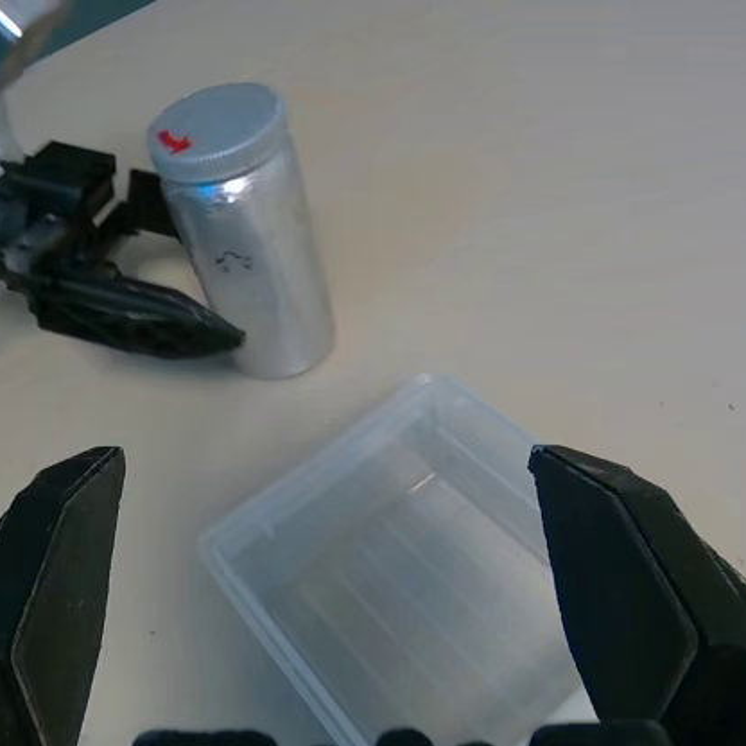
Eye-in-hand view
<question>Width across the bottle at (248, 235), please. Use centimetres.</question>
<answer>4.7 centimetres</answer>
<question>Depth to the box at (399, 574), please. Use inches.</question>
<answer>9.5 inches</answer>
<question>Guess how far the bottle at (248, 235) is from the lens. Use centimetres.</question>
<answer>25.6 centimetres</answer>
